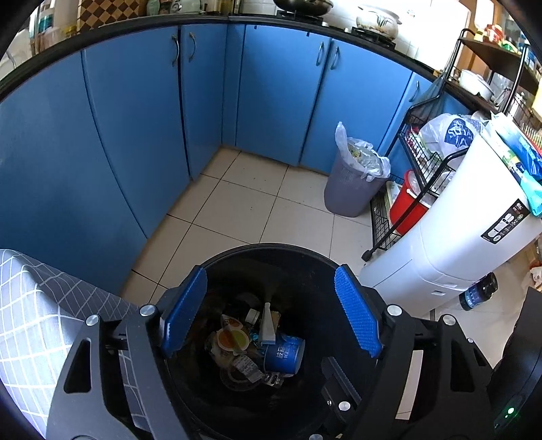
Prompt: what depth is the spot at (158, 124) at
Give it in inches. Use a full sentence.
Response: Along the camera's viewing axis, the spot at (158, 124) is 21.9 inches out.

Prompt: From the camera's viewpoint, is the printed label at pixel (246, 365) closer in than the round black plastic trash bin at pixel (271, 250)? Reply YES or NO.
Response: NO

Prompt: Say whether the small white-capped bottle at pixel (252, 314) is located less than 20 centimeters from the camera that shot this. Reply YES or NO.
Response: NO

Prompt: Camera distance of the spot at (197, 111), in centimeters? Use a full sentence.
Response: The spot at (197, 111) lies at roughly 74.4 centimeters from the camera.

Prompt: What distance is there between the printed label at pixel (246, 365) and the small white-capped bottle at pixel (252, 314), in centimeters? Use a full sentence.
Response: The estimated distance from the small white-capped bottle at pixel (252, 314) to the printed label at pixel (246, 365) is 10.0 centimeters.

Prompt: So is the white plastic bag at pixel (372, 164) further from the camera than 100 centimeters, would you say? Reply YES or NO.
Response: NO

